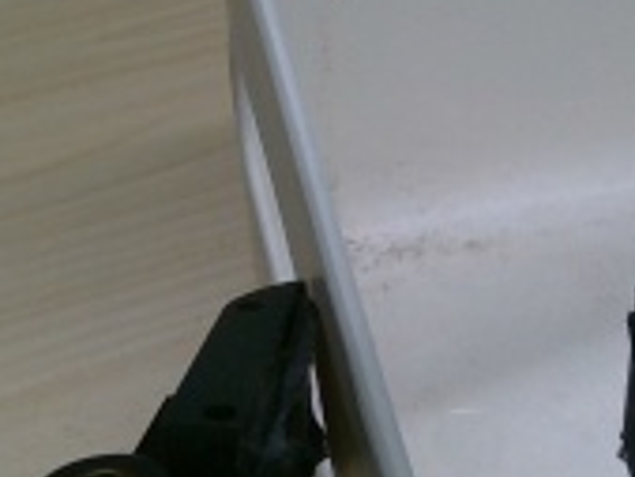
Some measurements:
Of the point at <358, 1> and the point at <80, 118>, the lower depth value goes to the point at <358, 1>.
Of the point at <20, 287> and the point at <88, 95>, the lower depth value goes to the point at <20, 287>.
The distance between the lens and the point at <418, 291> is 24cm.
